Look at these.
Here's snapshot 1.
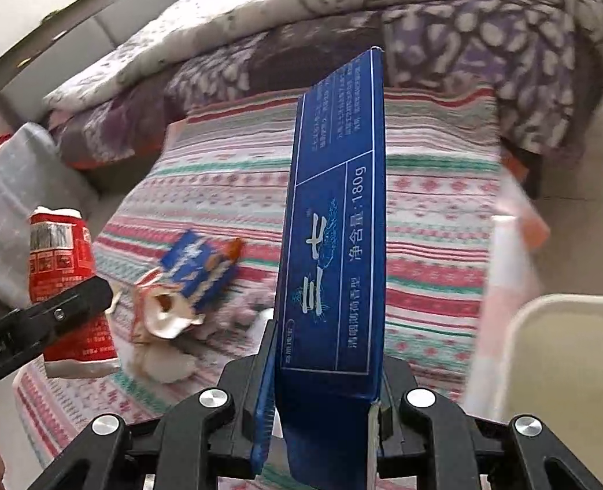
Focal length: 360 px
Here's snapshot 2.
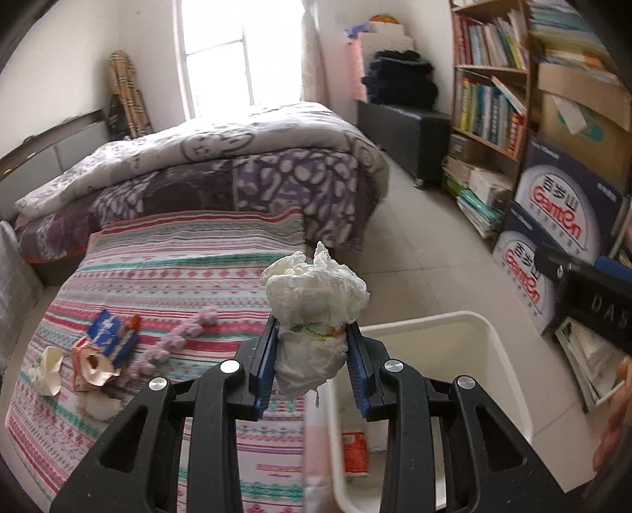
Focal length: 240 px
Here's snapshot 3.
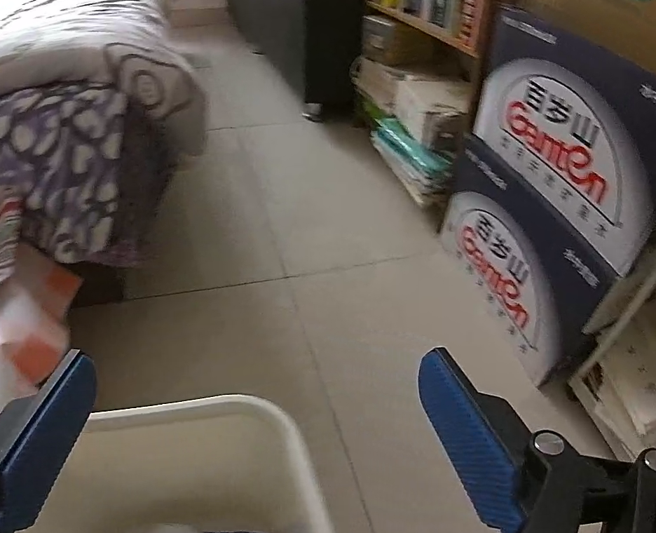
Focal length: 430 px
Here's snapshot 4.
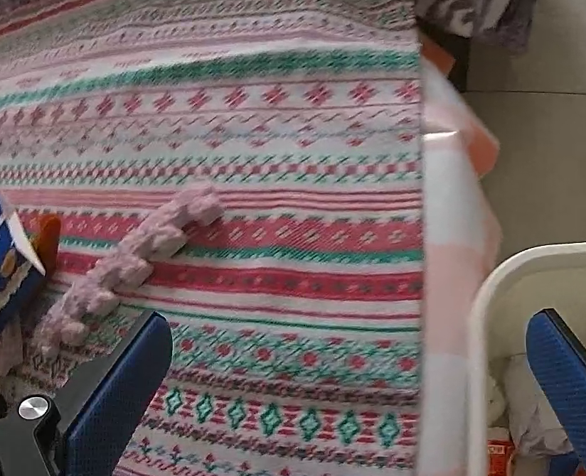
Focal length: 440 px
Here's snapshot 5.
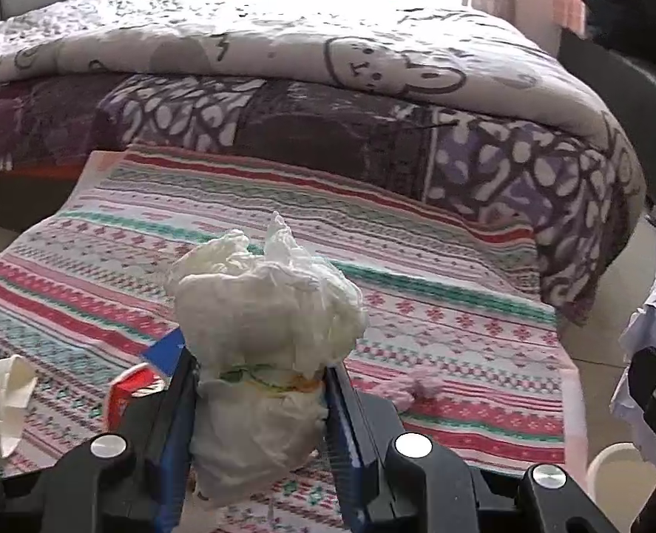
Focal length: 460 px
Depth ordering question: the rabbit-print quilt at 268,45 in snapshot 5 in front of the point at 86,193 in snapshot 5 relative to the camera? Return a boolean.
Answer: false
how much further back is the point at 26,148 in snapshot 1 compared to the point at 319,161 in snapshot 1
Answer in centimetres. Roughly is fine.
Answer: approximately 100 centimeters
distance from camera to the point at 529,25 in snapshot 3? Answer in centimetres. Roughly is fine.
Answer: approximately 50 centimeters
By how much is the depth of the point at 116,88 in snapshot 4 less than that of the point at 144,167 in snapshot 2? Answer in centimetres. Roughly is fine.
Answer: 24 centimeters
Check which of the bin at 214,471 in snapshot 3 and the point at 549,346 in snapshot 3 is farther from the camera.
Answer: the point at 549,346 in snapshot 3
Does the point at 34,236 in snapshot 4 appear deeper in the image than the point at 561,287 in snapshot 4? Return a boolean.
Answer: true
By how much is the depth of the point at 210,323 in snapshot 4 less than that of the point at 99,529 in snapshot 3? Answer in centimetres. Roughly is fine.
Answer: 13 centimeters
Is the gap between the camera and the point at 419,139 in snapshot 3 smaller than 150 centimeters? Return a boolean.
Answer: true
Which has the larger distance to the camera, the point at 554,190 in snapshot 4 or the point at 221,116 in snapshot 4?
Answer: the point at 554,190 in snapshot 4
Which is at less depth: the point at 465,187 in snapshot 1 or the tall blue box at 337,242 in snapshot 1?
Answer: the tall blue box at 337,242 in snapshot 1
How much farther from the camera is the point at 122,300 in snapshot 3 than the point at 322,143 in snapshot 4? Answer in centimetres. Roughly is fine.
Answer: 41 centimeters
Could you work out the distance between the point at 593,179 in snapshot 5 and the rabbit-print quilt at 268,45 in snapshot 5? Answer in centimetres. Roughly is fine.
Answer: approximately 52 centimeters
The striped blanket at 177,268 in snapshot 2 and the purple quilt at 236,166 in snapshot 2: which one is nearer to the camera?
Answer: the striped blanket
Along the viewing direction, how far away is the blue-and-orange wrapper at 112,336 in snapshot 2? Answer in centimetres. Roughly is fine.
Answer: approximately 23 centimeters
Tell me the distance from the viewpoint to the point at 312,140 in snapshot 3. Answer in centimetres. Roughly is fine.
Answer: approximately 113 centimeters
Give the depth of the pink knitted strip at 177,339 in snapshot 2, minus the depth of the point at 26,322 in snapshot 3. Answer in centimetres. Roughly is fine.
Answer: -7 centimeters
